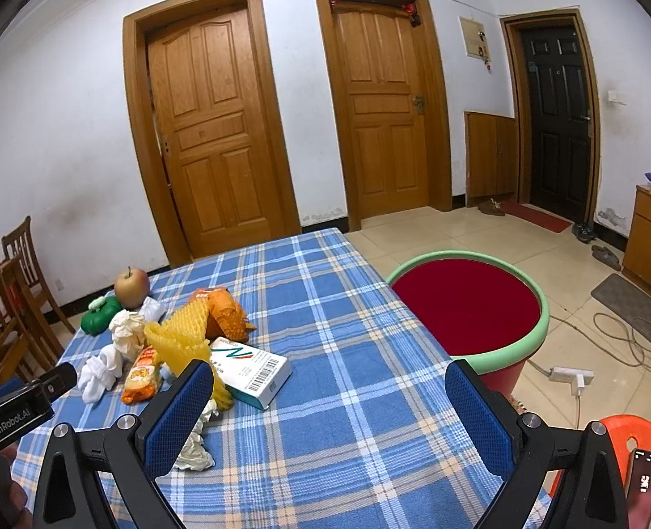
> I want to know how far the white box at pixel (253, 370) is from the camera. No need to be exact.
Approximately 224 millimetres.
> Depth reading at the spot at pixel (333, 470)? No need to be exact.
Approximately 150 millimetres.
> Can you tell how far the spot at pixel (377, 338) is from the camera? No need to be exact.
Approximately 265 millimetres.
